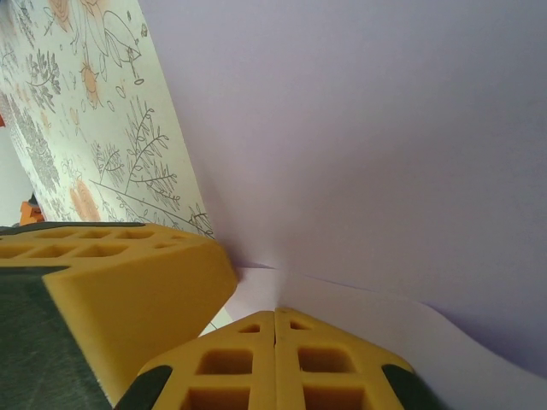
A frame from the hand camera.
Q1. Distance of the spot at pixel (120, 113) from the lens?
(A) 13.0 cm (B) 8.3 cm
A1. A

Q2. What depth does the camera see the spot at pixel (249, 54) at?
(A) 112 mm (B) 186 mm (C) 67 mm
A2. C

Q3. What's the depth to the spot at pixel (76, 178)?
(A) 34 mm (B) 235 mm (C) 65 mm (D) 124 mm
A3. B

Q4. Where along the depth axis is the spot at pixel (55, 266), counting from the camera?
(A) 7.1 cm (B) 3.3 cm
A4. A

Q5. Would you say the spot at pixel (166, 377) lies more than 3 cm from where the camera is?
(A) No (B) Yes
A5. B

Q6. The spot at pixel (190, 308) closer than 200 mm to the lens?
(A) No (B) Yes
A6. B

